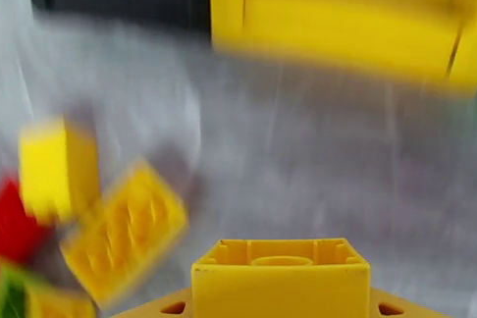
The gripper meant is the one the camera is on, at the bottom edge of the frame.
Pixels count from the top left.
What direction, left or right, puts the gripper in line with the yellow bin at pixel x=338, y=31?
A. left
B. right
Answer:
B
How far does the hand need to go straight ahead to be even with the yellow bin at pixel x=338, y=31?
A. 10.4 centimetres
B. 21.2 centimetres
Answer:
A
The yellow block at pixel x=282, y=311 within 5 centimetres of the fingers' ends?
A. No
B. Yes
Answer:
B
